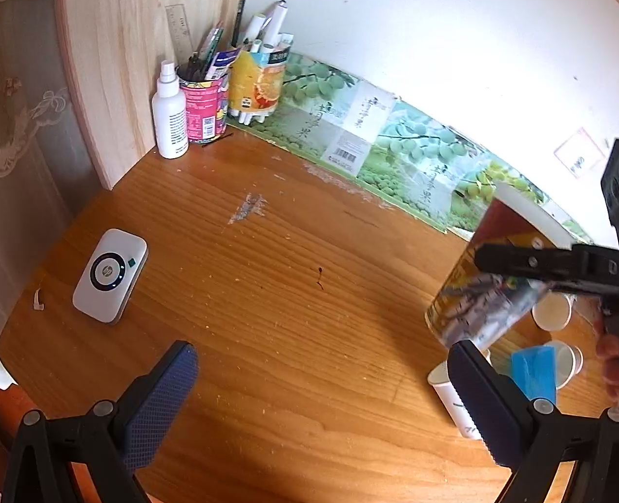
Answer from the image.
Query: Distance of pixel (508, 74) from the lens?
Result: About 278 mm from the camera.
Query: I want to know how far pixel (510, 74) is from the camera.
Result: The depth is 277 mm.
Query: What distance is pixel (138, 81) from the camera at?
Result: It's 255 mm away.
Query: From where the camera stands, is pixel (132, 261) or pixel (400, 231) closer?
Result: I'd say pixel (132, 261).
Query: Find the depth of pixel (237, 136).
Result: It's 399 mm away.
